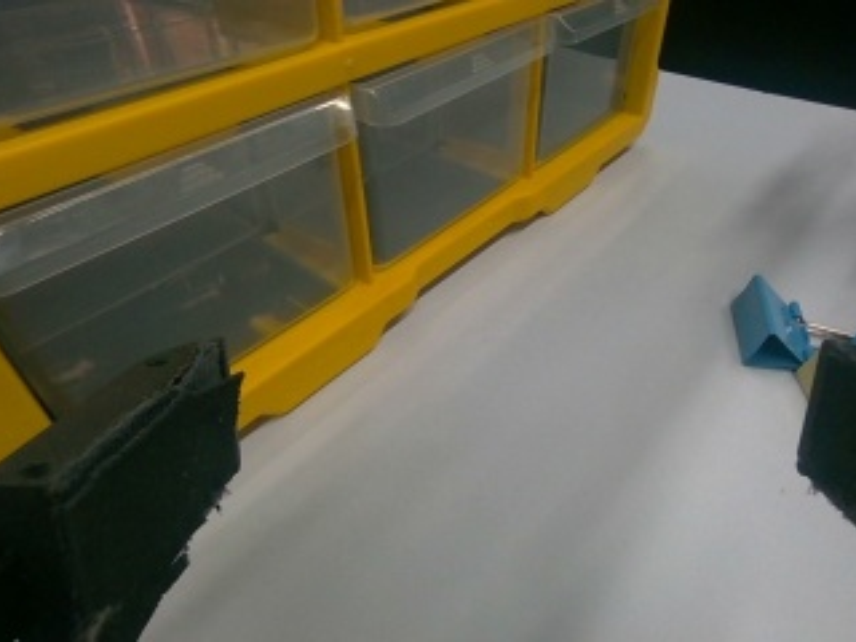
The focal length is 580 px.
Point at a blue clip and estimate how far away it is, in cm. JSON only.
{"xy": [774, 341], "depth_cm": 25.1}
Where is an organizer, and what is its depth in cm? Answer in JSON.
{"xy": [308, 247], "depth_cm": 21.5}
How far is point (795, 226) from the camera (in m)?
0.329
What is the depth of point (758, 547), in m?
0.186
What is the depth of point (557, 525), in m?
0.191
